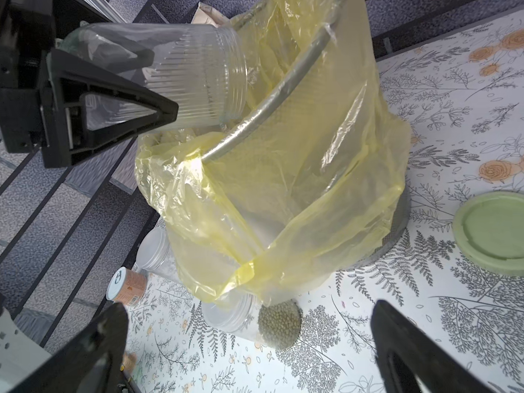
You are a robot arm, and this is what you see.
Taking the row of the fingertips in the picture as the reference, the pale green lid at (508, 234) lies above it.
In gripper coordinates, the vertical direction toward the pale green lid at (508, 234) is down.
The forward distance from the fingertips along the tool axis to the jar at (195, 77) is 14 centimetres.
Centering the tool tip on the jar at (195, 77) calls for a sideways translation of 4 centimetres left.
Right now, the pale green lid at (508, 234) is 30 centimetres from the gripper tips.
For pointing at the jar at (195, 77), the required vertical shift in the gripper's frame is up.
